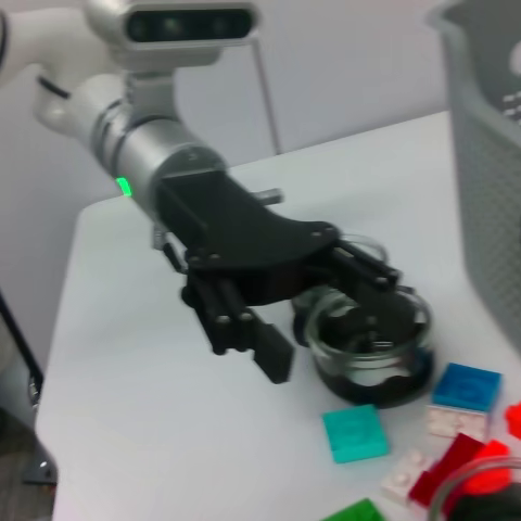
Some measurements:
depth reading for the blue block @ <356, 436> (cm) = 38.3
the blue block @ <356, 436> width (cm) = 3.1
